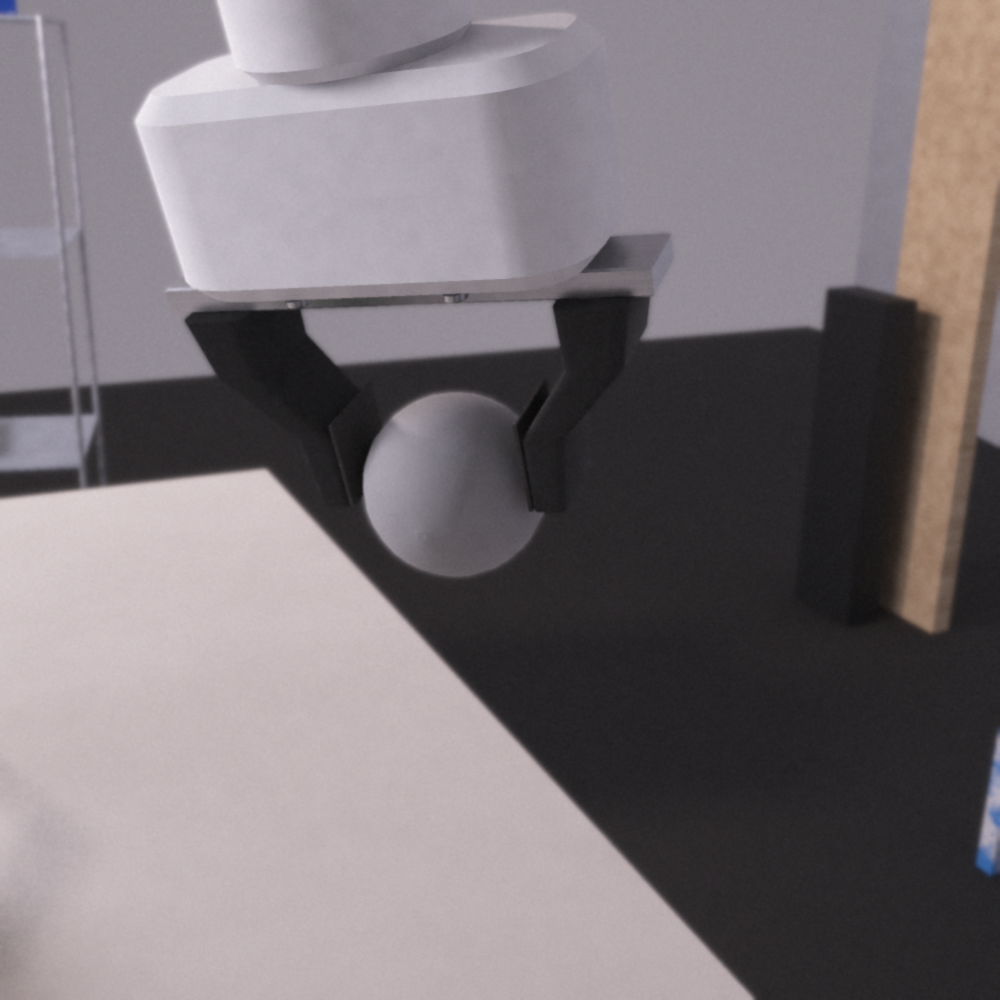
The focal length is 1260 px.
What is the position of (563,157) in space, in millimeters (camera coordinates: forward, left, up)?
(218, -11, 59)

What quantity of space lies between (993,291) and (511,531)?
2.553 metres

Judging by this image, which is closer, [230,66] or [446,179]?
[446,179]

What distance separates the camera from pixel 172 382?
4.835m

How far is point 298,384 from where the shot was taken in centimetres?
27.7

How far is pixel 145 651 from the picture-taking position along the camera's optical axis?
2.024ft

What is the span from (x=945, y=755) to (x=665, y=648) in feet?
2.068

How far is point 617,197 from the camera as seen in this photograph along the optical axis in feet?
0.787

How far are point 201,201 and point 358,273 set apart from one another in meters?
0.033

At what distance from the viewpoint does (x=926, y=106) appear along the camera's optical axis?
2639mm

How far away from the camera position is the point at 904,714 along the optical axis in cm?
246.8

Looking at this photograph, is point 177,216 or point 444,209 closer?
point 444,209

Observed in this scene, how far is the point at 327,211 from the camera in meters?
0.231

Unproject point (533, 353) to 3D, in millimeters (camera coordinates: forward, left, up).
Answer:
(5437, -144, 631)

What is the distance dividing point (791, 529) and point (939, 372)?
2.735 ft

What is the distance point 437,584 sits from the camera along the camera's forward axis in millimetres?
3031
